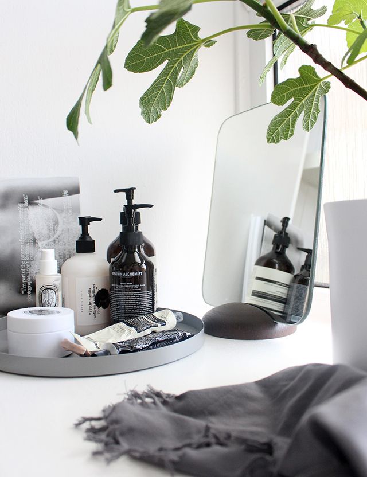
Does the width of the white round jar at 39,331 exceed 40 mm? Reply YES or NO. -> YES
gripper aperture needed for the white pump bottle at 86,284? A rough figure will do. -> 74 mm
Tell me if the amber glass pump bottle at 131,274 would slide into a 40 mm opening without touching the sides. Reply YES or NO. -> NO
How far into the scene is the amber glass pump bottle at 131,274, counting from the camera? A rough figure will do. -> 1094 mm
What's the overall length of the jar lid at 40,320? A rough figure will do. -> 94 mm
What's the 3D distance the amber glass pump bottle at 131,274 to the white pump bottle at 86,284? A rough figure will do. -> 82 mm
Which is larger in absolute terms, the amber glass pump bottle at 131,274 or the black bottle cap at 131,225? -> the amber glass pump bottle
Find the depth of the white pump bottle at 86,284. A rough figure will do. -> 1125 mm
